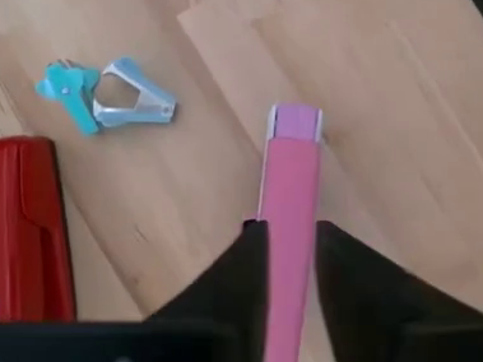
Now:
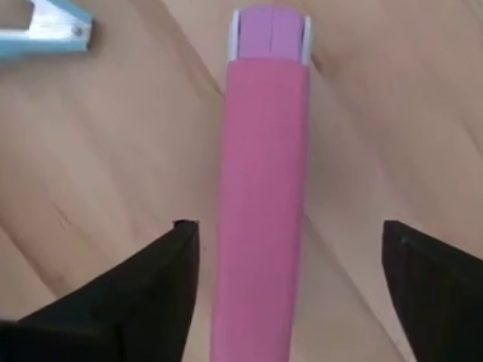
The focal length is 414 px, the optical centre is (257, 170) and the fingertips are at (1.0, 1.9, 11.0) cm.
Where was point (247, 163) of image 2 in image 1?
[280, 203]
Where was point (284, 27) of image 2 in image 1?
[305, 118]
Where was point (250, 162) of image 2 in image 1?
[281, 203]
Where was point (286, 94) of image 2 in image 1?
[305, 161]
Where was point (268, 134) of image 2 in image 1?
[293, 186]
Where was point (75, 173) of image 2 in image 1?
[152, 204]
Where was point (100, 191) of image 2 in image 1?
[168, 217]
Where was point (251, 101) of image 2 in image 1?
[283, 164]
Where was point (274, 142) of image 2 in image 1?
[297, 191]
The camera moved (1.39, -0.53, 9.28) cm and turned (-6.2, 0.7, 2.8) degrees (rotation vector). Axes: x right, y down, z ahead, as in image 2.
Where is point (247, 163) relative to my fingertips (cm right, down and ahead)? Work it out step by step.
In image 1: (280, 203)
Lens distortion: small
Without the rotation = (280, 203) rotated by (6.2, -0.7, -2.8) degrees = (275, 157)
Parallax in x = 275 - 247 = 28 px
Pixels from centre = 275 - 257 = 18 px
Depth = (focal length * move right - pixels from centre * move ahead) / parallax = (414 * 1.39 - 18 * 9.28) / 28 = (575.46 - 167.04) / 28 = 408.42 / 28 = 14.6 cm
Right of the camera = (x - centre x) * depth / focal length = (247 - 257) * 14.6 / 414 = -0.4 cm
Down from the camera = (y - centre y) * depth / focal length = (163 - 170) * 14.6 / 414 = -0.2 cm
Offset = (right, down, depth) - fingertips = (-0.4, -0.2, 14.6) - (1.0, 1.9, 11.0) = (-1.4, -2.1, 3.6) cm
Would the fingertips close on that exact spot? no
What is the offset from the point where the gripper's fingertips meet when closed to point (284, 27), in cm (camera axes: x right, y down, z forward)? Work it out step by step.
In image 1: (305, 118)
Lens distortion: small
Without the rotation = (305, 118) rotated by (6.2, -0.7, -2.8) degrees = (297, 70)
Parallax in y = 70 - 27 = 43 px
Pixels from centre = 70 - 170 = -100 px
Depth = (focal length * move down - pixels from centre * move ahead) / parallax = (414 * (-0.53) - (-100) * 9.28) / 43 = (-219.42 - (-928)) / 43 = 708.58 / 43 = 16.5 cm
Right of the camera = (x - centre x) * depth / focal length = (284 - 257) * 16.5 / 414 = 1.1 cm
Down from the camera = (y - centre y) * depth / focal length = (27 - 170) * 16.5 / 414 = -5.7 cm
Offset = (right, down, depth) - fingertips = (1.1, -5.7, 16.5) - (1.0, 1.9, 11.0) = (0.1, -7.6, 5.5) cm
Would the fingertips close on that exact spot? no
